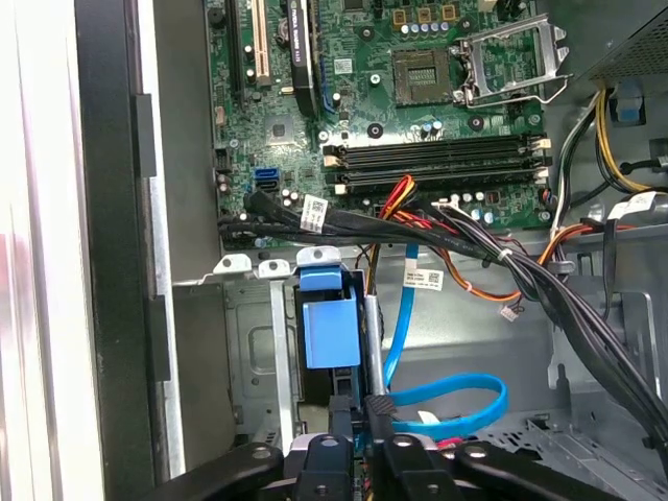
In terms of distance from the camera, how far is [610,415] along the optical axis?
0.859 ft

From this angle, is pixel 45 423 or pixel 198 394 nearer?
pixel 198 394

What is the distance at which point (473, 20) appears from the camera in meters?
0.308

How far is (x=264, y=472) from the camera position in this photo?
0.099 m

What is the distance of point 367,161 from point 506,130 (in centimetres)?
10.7

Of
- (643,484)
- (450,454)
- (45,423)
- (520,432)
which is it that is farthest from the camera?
(45,423)

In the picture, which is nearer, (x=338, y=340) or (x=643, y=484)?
(x=338, y=340)

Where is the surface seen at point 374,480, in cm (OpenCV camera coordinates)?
(1.2, 6.5, 11.8)

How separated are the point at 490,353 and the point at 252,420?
189mm

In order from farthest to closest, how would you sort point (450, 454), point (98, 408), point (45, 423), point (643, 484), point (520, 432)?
point (45, 423), point (520, 432), point (643, 484), point (98, 408), point (450, 454)

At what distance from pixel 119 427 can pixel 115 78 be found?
0.127 m

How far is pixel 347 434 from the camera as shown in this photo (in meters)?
0.125

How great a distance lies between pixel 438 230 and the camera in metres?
0.252

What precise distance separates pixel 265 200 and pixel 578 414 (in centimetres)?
26.7

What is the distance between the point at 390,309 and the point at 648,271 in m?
0.162

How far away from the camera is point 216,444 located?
0.831 feet

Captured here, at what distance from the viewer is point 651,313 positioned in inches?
8.46

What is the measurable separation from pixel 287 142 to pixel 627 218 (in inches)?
8.72

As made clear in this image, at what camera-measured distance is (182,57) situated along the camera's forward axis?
245 millimetres

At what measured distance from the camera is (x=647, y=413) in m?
0.185

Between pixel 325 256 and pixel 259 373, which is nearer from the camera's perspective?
pixel 325 256

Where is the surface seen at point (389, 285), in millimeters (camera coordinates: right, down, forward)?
(45, 23, 318)

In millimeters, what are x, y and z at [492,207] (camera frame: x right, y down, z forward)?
(118, -35, 303)
